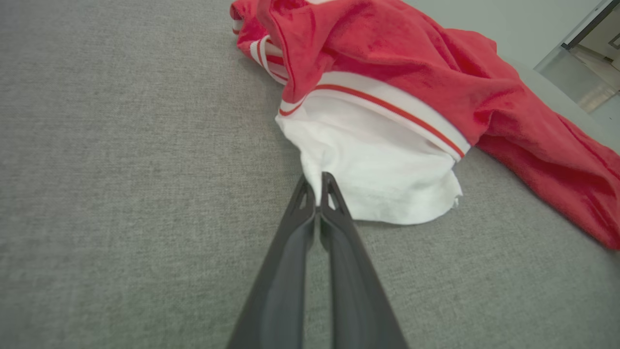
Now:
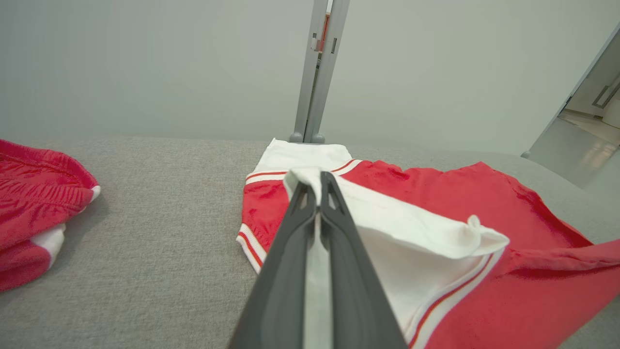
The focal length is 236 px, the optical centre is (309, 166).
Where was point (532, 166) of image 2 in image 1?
[531, 71]
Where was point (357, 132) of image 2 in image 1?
hidden
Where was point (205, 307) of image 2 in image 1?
[57, 122]
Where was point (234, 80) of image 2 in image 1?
out of view
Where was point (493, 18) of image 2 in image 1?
out of view
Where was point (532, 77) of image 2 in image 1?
out of view
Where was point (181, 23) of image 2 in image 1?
out of view
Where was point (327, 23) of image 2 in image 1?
out of view
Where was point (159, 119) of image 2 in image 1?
out of view
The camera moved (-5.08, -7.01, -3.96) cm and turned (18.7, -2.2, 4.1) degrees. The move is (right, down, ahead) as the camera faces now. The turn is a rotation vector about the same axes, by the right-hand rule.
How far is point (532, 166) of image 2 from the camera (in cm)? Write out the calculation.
In image 1: (531, 71)
Lens distortion: too large to triangulate
Depth by eye ≈ 50.4 cm
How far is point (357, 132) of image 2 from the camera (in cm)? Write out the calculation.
In image 1: hidden, so can't triangulate
Depth by eye ≈ 74.1 cm
